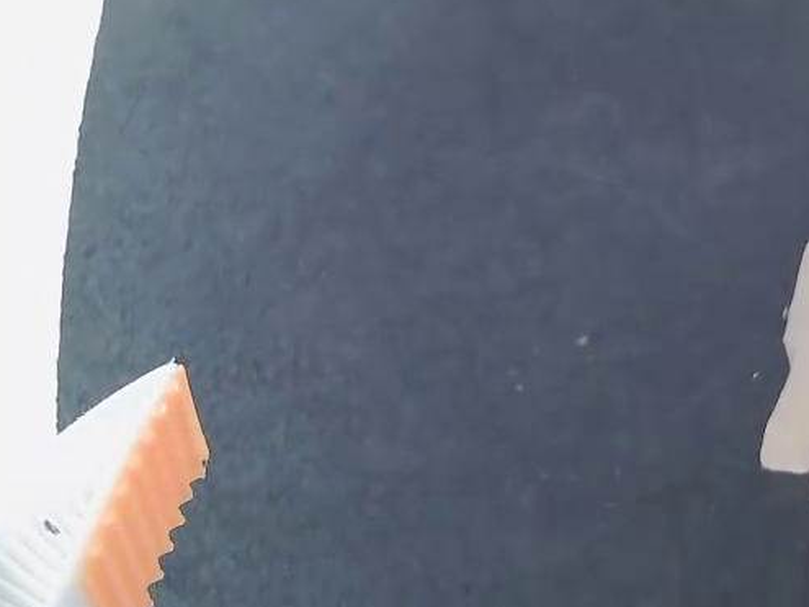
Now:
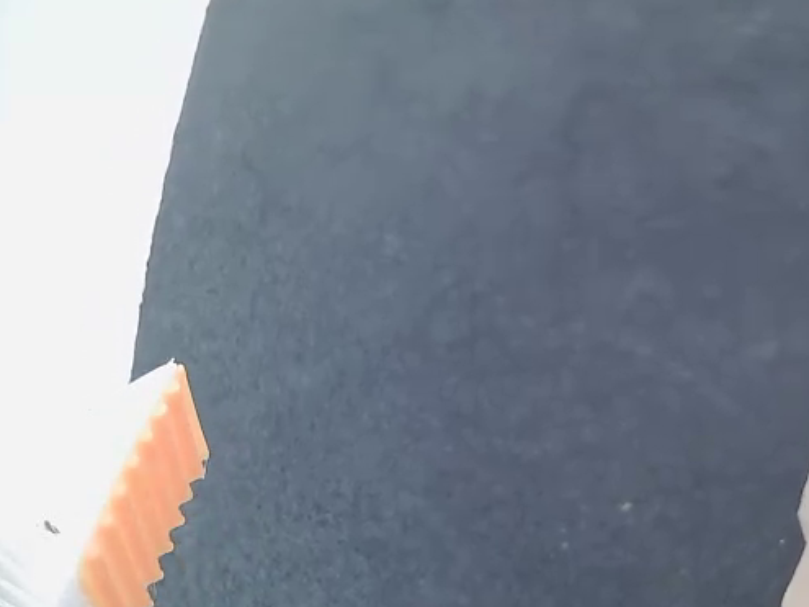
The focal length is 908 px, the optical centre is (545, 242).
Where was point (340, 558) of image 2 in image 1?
[283, 421]
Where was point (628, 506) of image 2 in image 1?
[585, 341]
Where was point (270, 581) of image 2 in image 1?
[212, 453]
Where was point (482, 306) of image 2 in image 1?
[421, 139]
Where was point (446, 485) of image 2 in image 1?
[390, 331]
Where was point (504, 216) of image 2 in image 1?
[440, 46]
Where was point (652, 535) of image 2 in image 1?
[613, 375]
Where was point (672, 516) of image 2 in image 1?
[633, 353]
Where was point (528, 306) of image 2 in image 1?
[469, 136]
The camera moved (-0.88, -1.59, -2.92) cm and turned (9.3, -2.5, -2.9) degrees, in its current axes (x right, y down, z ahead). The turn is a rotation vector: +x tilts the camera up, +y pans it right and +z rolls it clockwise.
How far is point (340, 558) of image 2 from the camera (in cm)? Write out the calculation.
In image 1: (283, 421)
Lens distortion: too large to triangulate
Estimated depth ~ 41.9 cm
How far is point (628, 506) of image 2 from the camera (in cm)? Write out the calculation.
In image 1: (585, 341)
Lens distortion: too large to triangulate
Estimated depth ~ 42.4 cm
